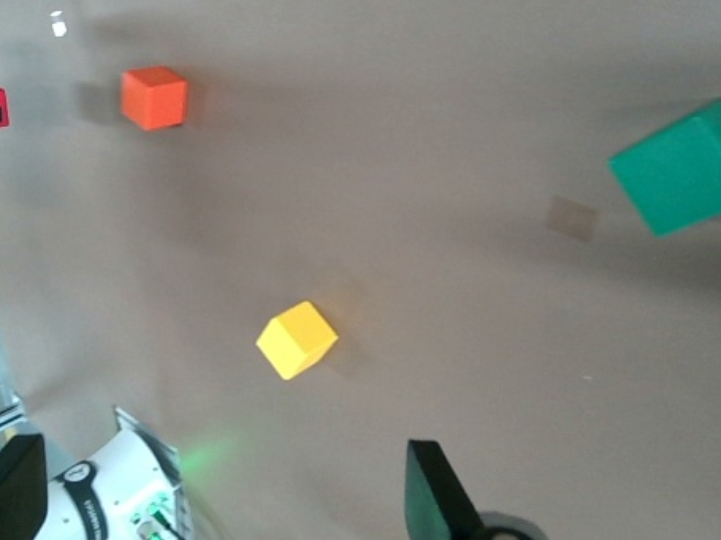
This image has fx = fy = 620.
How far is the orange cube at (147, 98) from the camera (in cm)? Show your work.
Real size ≈ 7.0 cm
Edge pixels: (122, 98), (186, 98)
Size in the image = 186 - 122 = 64 px
Distance from the camera = focal length · real size / size in the image = 620 · 7.0 / 64 = 67.8 cm
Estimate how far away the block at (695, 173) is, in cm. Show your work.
Real size ≈ 5.0 cm
Edge pixels: (669, 125), (717, 214)
Size in the image = √((717 - 669)² + (214 - 125)²) = 101 px
Distance from the camera = focal length · real size / size in the image = 620 · 5.0 / 101 = 30.7 cm
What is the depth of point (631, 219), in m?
0.37
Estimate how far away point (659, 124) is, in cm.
34.7
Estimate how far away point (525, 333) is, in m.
0.45
